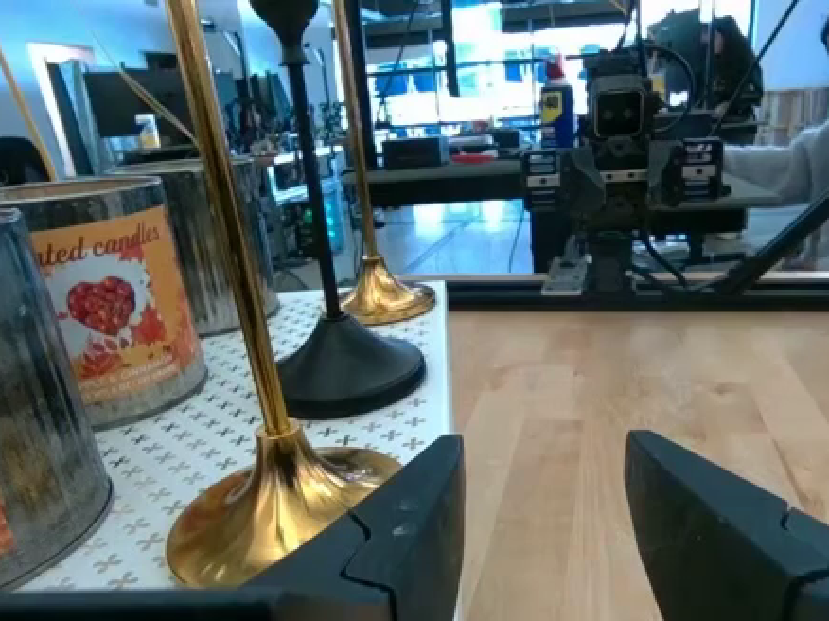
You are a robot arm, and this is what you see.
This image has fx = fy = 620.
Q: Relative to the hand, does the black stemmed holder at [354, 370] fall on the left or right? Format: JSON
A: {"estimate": "left"}
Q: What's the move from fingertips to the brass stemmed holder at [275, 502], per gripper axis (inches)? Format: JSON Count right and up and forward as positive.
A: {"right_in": -2.4, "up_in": -1.2, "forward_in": 1.2}
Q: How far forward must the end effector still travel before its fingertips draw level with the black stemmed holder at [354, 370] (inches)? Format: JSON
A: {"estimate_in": 5.0}
